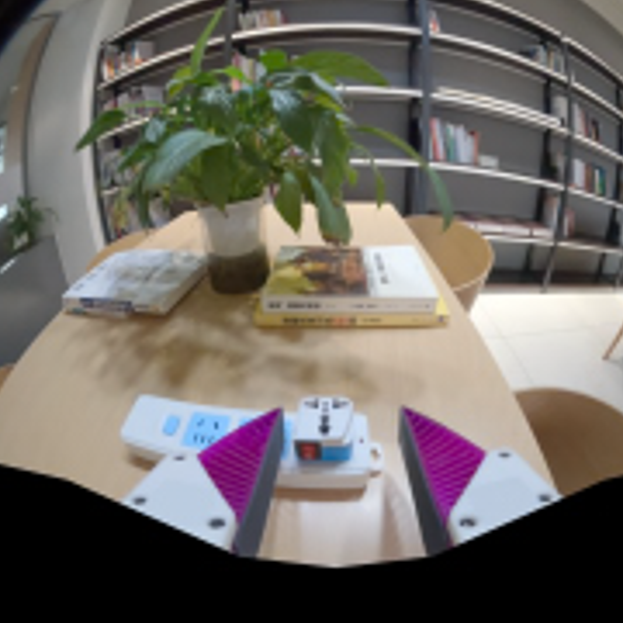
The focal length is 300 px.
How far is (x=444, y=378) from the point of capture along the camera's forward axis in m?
0.271

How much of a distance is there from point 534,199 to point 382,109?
1320 mm

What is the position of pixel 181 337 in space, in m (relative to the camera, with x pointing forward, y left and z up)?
(0.350, 0.161, -0.033)

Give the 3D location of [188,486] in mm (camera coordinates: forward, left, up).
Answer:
(86, 44, -61)

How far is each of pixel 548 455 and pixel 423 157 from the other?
5.066ft

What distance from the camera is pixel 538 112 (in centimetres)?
110.2

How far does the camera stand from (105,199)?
1.698 metres

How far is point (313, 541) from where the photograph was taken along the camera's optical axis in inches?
6.11

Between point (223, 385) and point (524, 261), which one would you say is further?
point (524, 261)

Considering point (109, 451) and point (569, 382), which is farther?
point (569, 382)

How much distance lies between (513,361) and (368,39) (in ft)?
6.520

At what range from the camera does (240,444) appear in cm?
12.1

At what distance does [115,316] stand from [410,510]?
0.443 m

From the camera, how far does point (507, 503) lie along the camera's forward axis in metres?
0.063

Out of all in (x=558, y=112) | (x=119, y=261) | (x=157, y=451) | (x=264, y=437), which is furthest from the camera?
(x=558, y=112)

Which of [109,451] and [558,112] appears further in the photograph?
[558,112]

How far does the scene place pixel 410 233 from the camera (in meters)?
0.627

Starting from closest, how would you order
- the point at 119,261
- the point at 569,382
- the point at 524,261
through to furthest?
the point at 119,261 < the point at 569,382 < the point at 524,261

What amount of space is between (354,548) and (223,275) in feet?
1.215

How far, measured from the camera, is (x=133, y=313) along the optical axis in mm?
394

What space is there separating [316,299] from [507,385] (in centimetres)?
22.6

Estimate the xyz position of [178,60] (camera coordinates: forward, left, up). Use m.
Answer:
(1.278, 0.927, 1.594)

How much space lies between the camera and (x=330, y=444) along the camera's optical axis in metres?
0.168
